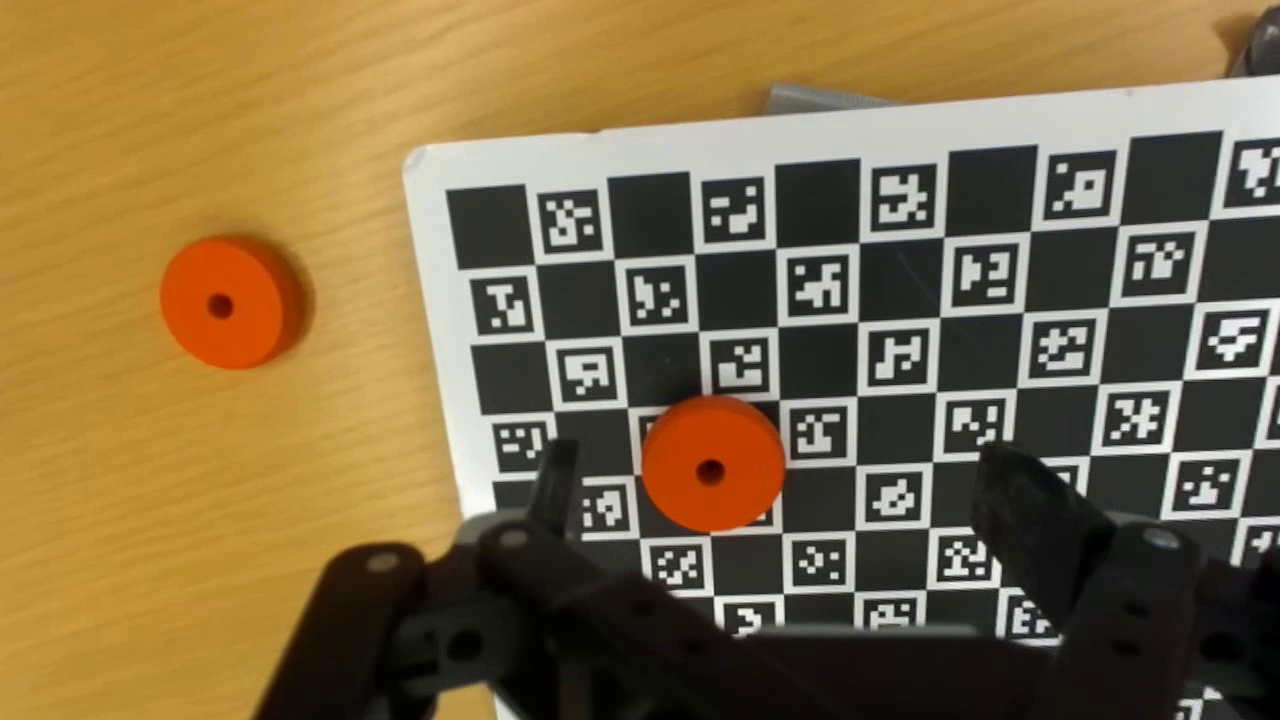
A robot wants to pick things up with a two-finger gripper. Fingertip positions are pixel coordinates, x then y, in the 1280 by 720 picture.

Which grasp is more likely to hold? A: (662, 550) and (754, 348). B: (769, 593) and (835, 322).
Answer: A

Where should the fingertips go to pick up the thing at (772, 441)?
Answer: [[604, 462], [824, 452]]

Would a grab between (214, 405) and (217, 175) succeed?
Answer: Yes

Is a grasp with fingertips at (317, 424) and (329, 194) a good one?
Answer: No

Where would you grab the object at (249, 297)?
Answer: [[203, 199], [279, 396]]

